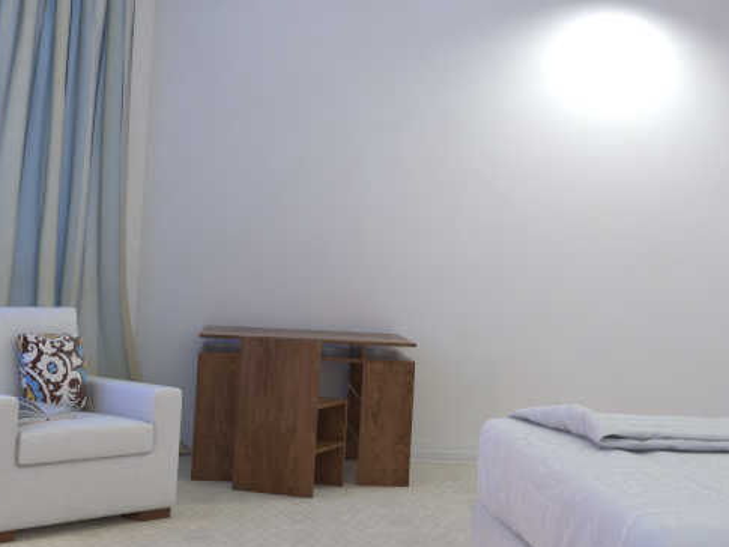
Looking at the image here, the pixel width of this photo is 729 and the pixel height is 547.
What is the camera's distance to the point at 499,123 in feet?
21.0

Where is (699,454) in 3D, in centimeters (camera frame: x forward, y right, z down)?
(301, 76, 41)

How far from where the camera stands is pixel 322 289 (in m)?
6.33

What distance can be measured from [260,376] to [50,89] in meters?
1.57

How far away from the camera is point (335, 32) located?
20.8 ft

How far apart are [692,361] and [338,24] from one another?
2377mm

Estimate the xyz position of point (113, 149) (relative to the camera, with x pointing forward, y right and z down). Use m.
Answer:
(5.96, -1.11, -0.55)

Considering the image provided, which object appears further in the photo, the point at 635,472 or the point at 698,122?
the point at 698,122

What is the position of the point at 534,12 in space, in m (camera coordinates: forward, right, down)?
(6.41, 0.83, -1.27)

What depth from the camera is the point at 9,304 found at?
5672mm

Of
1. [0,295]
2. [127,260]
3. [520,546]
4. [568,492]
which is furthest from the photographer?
[127,260]

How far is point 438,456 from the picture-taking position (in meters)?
6.37

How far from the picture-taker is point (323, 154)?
6.33 meters

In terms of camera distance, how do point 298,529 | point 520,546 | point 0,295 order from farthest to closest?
1. point 0,295
2. point 298,529
3. point 520,546

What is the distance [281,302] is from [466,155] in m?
1.13

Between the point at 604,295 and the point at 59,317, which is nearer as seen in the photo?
the point at 59,317

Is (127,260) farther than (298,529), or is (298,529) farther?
(127,260)

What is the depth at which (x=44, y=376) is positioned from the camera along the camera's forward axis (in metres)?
4.66

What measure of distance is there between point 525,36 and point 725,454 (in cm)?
373

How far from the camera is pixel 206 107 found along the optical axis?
628 cm

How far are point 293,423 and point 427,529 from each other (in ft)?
2.66

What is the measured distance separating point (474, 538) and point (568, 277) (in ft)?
9.59

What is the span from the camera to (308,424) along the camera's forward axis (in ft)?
17.2
